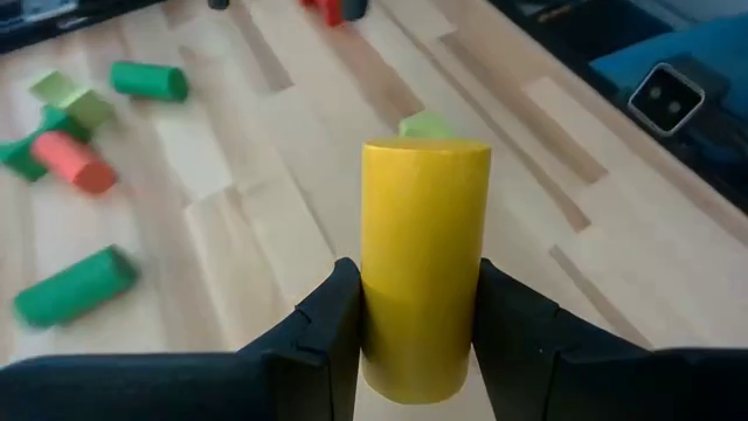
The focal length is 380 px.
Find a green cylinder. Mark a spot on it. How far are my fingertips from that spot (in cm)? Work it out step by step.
Where the fingertips would meet: pixel (412, 280), depth: about 11.0 cm
Green cylinder: pixel (99, 276), depth: about 24.6 cm
Ahead = object depth - fingertip depth = 24.6 - 11.0 = 13.6 cm
Right of the fingertips: about -19.3 cm
Down from the fingertips: about 2.2 cm
Straight-line distance = sqrt(ahead^2 + right^2 + down^2) = sqrt(13.6^2 + (-19.3)^2 + 2.2^2) = 23.7 cm
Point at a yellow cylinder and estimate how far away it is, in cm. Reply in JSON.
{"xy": [424, 173], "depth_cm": 7.8}
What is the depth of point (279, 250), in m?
0.28
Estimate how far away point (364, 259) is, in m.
0.09
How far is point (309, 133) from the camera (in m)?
0.33
